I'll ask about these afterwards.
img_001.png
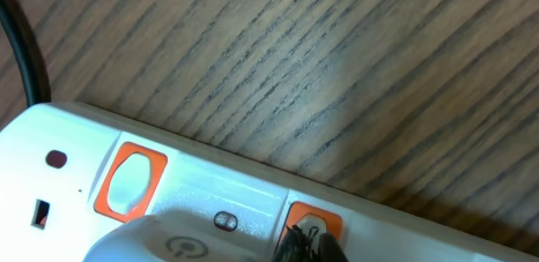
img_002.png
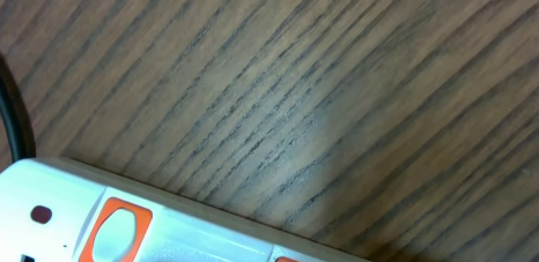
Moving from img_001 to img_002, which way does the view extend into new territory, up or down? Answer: up
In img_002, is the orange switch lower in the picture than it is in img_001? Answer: yes
